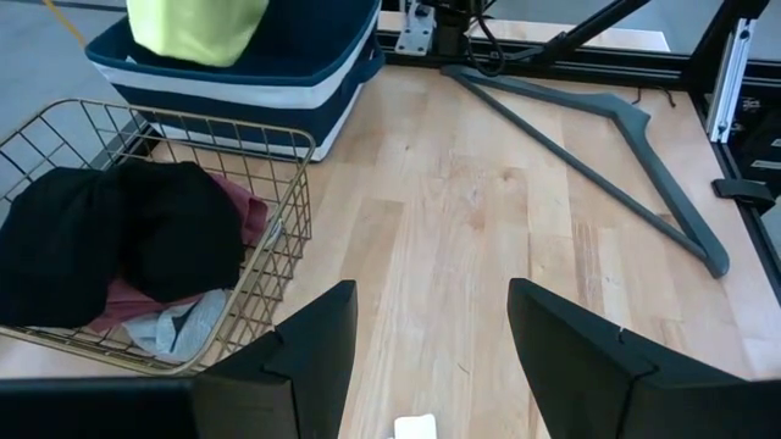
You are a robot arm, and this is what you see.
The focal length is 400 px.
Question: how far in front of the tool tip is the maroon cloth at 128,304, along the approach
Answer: ~18.4 centimetres

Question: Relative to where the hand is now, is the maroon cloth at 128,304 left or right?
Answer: left

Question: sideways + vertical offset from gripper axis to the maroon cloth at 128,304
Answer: 23.0 centimetres left, then 11.8 centimetres down

